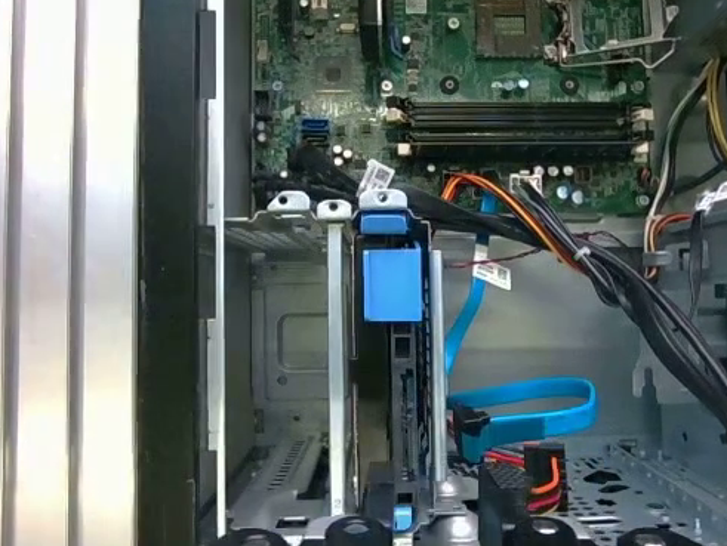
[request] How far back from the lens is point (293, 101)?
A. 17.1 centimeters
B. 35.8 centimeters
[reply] B.
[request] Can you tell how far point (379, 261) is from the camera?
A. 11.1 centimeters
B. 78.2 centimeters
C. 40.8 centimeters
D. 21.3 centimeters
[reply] D.
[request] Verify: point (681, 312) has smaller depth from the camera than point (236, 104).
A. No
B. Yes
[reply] B.
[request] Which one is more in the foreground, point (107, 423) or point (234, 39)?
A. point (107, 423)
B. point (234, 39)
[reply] B.
